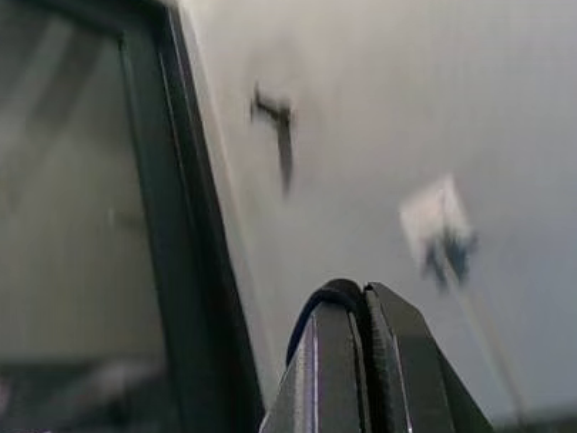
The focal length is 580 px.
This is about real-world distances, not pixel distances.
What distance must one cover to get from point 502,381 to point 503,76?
1.164 ft

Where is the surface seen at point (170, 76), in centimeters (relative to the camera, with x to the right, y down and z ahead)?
(-20.9, -24.8, 102.2)

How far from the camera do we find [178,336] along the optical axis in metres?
0.82

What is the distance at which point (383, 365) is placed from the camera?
7.7 centimetres

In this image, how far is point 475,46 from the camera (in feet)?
2.35

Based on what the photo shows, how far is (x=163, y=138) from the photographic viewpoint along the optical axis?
37.66 inches

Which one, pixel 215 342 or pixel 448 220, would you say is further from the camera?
pixel 215 342

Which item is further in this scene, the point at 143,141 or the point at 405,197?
the point at 143,141

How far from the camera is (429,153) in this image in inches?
28.49

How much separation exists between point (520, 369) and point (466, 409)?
1.980 ft

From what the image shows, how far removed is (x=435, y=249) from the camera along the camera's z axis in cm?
69.7

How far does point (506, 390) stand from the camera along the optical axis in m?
0.61

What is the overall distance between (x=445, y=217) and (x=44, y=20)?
2.254 feet

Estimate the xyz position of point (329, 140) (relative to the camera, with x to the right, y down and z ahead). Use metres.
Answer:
(0.060, -0.110, 0.836)

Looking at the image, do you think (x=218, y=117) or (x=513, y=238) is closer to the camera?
(x=513, y=238)

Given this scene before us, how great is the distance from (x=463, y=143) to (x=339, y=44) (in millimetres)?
263

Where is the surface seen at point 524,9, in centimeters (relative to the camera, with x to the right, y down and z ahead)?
(28.2, -24.7, 68.1)

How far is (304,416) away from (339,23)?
0.85 metres

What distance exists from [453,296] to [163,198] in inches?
18.56

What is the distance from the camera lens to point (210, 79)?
41.04 inches

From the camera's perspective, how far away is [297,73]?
2.948 feet
